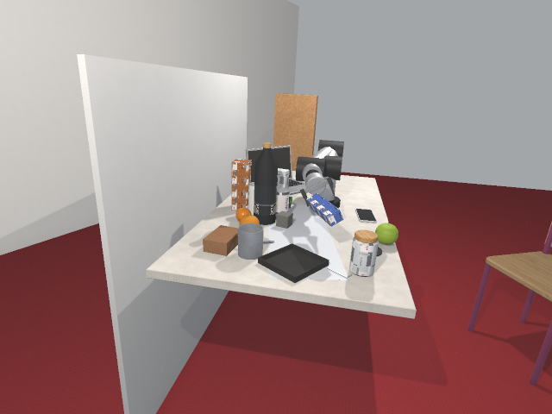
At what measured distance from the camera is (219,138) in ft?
5.77

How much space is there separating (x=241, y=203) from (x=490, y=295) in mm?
1912

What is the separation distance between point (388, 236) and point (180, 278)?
696 mm

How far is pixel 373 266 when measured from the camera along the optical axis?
39.08 inches

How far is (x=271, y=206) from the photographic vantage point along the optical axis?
4.347 feet

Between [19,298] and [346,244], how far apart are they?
2.01 metres

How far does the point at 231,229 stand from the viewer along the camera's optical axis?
1169mm

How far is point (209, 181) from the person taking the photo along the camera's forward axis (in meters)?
1.68

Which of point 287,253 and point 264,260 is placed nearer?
point 264,260

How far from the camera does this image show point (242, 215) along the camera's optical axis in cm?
132.3

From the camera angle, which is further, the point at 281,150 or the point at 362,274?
the point at 281,150

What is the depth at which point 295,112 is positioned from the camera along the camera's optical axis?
2.54m

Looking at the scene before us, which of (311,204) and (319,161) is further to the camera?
(319,161)

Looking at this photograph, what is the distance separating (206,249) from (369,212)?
2.514ft

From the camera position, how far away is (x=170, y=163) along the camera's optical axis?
127.8cm

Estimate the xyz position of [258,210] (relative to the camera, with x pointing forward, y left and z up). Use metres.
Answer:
(1.330, 0.068, -0.015)

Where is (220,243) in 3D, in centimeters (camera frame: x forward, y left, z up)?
(107.5, 17.4, -11.5)
